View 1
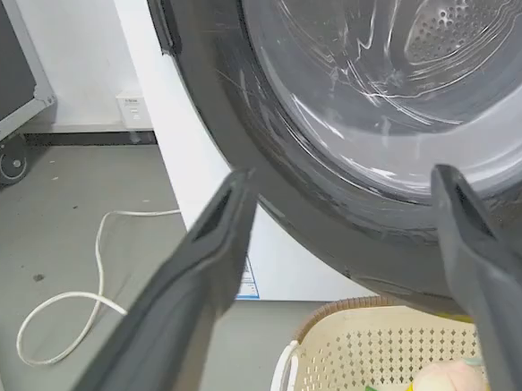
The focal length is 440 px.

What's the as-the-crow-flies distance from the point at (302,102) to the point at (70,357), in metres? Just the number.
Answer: 0.541
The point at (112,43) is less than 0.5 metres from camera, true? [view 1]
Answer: no
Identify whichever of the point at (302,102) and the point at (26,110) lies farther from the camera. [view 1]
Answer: point at (26,110)
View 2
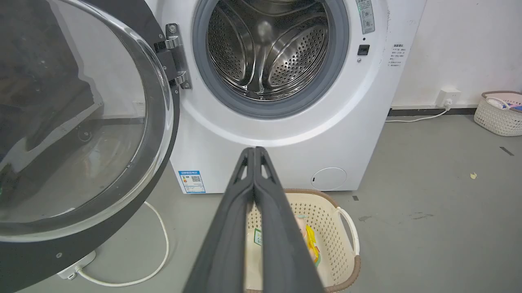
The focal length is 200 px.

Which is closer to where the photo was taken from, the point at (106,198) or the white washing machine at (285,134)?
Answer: point at (106,198)
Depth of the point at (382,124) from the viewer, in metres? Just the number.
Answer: 0.518
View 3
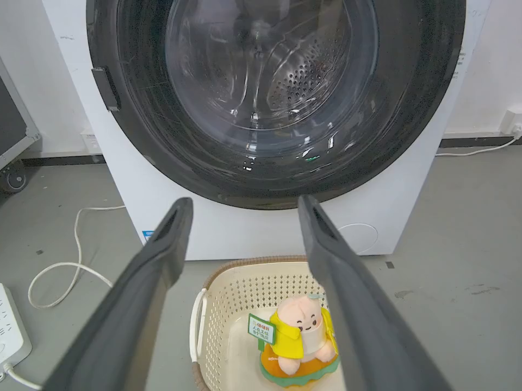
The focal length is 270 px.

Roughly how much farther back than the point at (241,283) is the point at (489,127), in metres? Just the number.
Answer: 0.498
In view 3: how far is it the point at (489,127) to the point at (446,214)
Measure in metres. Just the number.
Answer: 0.519
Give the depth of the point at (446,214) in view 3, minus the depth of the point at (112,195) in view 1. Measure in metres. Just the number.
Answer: -0.310
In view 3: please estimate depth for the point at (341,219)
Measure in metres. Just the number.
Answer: 0.578
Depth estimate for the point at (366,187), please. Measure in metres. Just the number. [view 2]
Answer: 0.728
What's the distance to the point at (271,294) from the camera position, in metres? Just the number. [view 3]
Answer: 0.556
